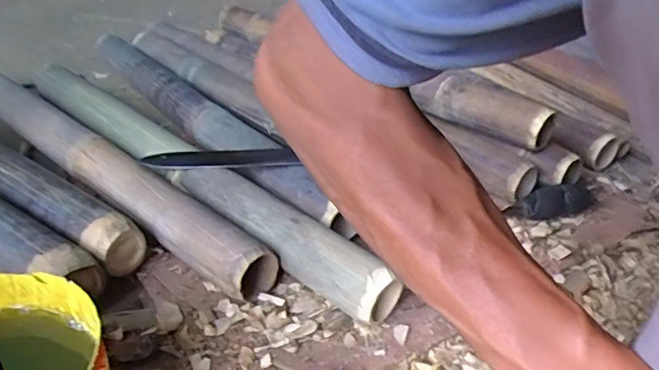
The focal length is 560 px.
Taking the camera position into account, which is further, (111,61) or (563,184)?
(111,61)

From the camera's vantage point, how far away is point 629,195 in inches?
29.54

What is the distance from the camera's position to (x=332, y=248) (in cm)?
51.6

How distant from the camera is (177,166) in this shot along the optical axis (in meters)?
0.626

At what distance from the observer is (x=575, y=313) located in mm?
235

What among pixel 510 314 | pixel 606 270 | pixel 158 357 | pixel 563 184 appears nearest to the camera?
pixel 510 314

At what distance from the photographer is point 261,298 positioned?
0.520 metres

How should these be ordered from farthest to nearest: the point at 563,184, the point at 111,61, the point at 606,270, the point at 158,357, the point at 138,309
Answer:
the point at 111,61, the point at 563,184, the point at 606,270, the point at 138,309, the point at 158,357

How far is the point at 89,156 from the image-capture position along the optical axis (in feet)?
2.099

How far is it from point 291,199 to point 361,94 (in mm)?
356

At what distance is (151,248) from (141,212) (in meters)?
0.039

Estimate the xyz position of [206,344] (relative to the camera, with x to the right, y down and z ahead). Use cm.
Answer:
(-10.6, 13.7, 48.4)

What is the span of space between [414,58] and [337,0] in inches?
1.57

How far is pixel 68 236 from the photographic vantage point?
528 millimetres

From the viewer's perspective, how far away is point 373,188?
24.8cm

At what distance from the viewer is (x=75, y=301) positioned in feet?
1.320

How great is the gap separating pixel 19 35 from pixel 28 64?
129mm

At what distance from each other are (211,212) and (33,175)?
0.652ft

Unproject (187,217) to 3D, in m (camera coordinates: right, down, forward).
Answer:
(-0.137, 0.031, 0.543)

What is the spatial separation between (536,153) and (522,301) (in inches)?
20.01

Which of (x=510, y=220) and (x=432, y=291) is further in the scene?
(x=510, y=220)

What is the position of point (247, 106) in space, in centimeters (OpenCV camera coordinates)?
(-11.9, -11.3, 81.5)

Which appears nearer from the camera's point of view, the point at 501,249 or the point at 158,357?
the point at 501,249
